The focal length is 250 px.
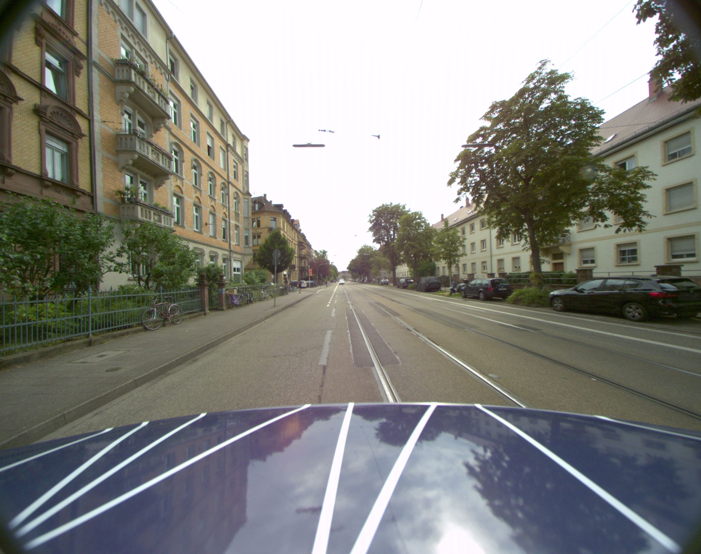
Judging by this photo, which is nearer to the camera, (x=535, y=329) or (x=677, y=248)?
(x=535, y=329)

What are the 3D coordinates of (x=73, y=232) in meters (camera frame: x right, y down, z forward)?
(-8.39, -1.44, 7.43)

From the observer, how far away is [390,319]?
10.8 metres

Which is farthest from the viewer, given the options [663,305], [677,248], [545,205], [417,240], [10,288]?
[417,240]

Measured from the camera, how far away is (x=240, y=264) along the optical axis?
29.5 metres

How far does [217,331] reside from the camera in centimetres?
830

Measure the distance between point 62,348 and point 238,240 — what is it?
83.1 feet

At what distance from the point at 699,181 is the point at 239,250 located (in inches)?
1414

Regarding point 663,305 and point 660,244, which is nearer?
point 663,305

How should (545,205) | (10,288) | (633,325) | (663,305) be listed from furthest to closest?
(545,205) → (633,325) → (663,305) → (10,288)

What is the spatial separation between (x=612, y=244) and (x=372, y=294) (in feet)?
63.7

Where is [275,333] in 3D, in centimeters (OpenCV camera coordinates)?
(-257, 180, 825)

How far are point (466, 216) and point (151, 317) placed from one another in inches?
1751

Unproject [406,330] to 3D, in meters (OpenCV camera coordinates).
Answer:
(1.84, 1.70, 8.20)

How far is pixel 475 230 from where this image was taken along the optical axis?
120ft

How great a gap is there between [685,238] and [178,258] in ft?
88.4

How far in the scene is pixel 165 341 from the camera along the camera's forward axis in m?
6.97

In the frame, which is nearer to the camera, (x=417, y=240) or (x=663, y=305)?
(x=663, y=305)

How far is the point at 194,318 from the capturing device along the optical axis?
32.8ft

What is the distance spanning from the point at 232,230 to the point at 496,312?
2631 cm

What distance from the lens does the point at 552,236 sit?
518 inches

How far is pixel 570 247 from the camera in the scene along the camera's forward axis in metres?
21.3

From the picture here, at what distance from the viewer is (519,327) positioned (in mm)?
8066
